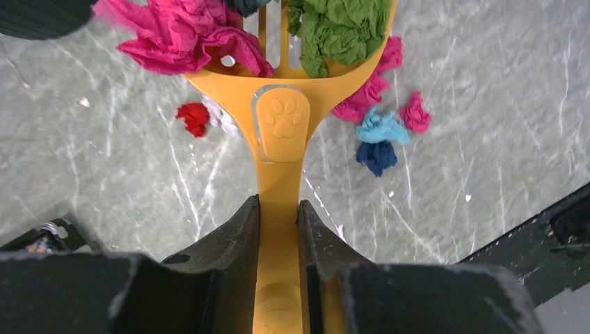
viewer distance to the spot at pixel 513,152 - 39.8cm
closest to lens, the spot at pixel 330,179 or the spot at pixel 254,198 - the spot at pixel 254,198
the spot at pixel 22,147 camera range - 36.1cm
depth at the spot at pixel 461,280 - 3.4cm
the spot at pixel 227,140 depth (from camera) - 37.5cm
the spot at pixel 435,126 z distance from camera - 38.8cm
